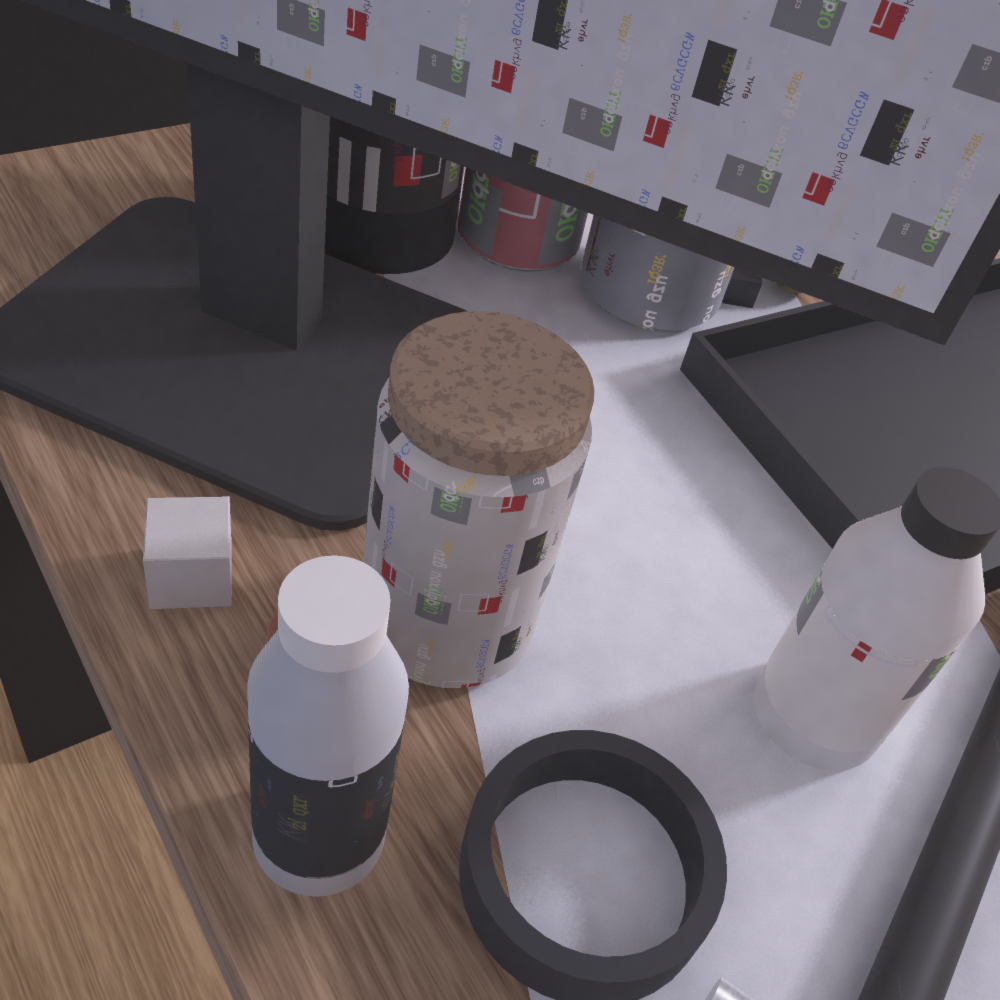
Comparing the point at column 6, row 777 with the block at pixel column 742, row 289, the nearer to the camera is the block at pixel column 742, row 289.
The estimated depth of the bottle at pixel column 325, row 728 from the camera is 315 mm.
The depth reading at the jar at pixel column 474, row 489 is 364 mm.
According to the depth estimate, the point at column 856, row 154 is 375 mm from the camera.
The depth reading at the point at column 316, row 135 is 488 mm.
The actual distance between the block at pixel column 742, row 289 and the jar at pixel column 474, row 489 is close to 343 mm.
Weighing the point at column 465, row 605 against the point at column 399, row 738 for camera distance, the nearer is the point at column 399, row 738.
